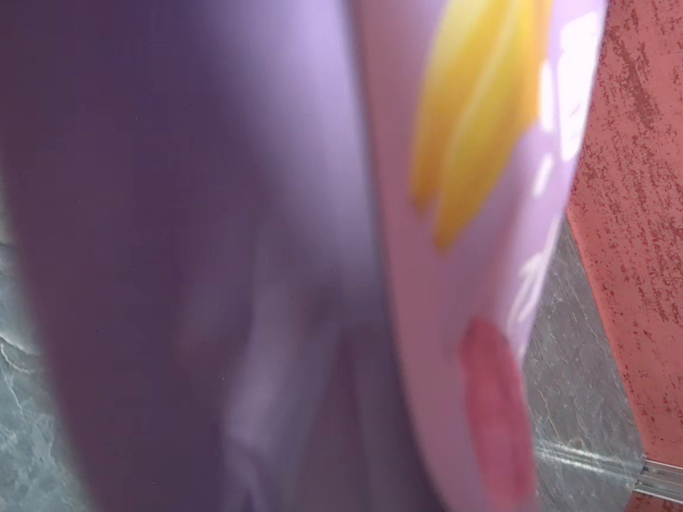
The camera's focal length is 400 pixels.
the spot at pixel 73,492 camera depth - 23.7 centimetres
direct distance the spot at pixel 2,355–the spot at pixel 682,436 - 77.3 centimetres
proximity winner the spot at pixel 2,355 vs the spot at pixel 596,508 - the spot at pixel 2,355
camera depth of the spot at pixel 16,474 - 22.8 centimetres
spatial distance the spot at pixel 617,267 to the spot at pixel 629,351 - 12.8 centimetres
